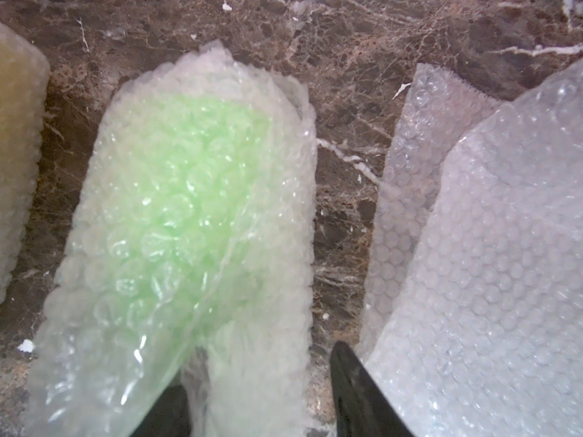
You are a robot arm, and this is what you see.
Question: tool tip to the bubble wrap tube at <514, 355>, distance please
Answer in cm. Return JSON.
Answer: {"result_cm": 16.1}

